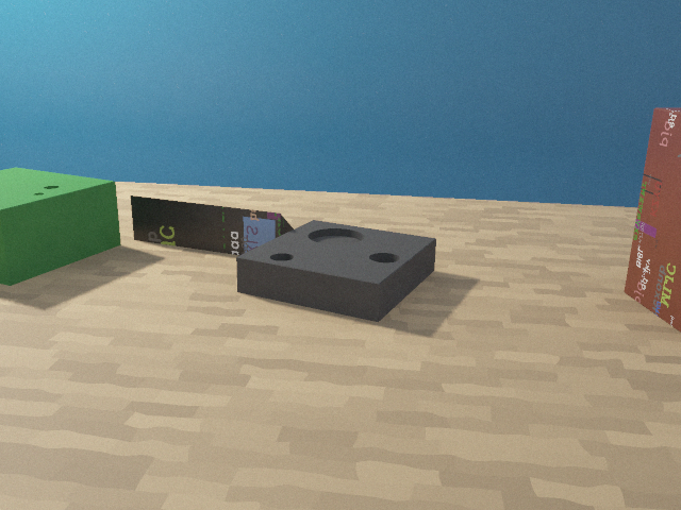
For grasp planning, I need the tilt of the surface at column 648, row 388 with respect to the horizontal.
0°
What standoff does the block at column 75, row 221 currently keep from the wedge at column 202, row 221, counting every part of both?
1.3 centimetres
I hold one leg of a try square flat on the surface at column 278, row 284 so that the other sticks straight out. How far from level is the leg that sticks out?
0°
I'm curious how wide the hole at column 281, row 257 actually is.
1.4 centimetres
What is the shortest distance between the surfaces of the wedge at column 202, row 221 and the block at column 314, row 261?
0.7 centimetres
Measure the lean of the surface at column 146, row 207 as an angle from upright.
0°
